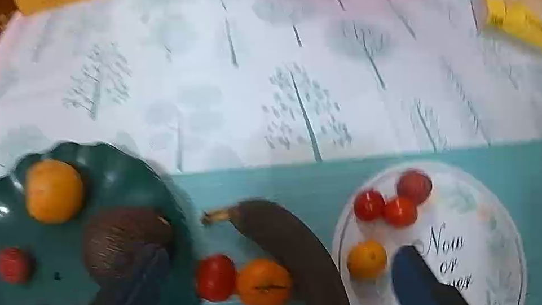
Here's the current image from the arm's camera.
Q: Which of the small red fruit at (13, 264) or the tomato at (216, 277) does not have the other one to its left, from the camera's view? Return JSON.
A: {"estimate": "the small red fruit"}
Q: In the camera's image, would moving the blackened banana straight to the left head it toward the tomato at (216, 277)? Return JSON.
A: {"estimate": "yes"}
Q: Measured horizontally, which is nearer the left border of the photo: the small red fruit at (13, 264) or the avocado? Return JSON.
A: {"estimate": "the small red fruit"}
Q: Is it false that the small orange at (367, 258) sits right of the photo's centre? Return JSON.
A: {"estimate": "no"}
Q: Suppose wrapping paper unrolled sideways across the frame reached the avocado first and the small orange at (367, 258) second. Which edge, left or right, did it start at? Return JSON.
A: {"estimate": "left"}
